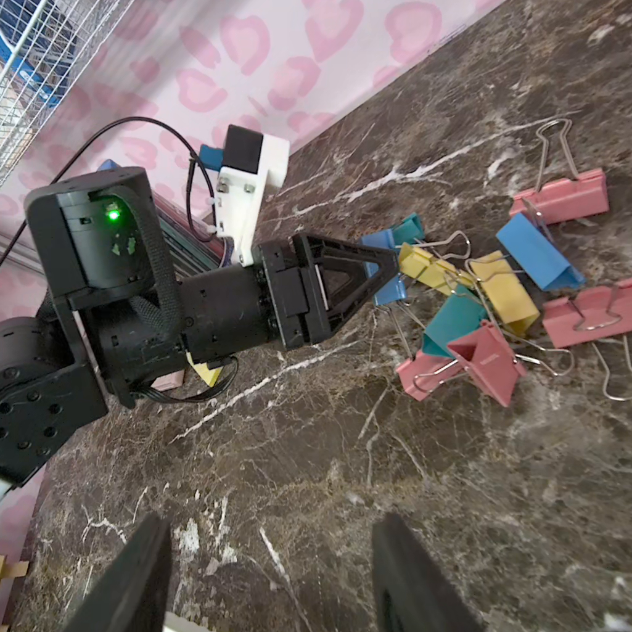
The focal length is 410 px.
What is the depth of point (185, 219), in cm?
41.5
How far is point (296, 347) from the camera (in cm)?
25.4
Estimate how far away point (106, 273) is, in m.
0.23
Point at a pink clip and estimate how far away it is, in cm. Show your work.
Location: (480, 350)
Edges: (473, 379), (511, 349)
Size in pixels = sqrt((511 - 473)^2 + (379 - 349)^2) = 48 px
True size ≈ 2.7 cm
Depth = focal length * true size / size in pixels = 410 * 2.7 / 48 = 23.1 cm
